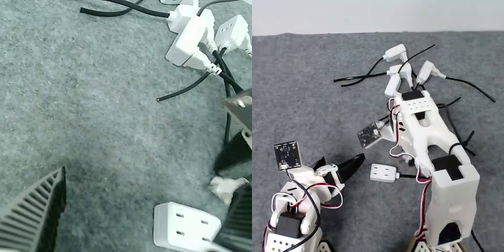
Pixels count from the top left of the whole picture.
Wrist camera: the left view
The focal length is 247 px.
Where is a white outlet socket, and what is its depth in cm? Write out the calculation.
Location: (185, 226)
Edges: (179, 251), (190, 207)
Span in the image = √((190 − 179)² + (251 − 207)²) = 45 px
True span ≈ 3.1 cm
Depth = focal length × true span ÷ span in the image = 247 × 3.1 ÷ 45 = 17.0 cm
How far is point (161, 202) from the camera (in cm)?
19.8
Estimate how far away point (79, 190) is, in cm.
17.8
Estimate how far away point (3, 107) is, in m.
0.185
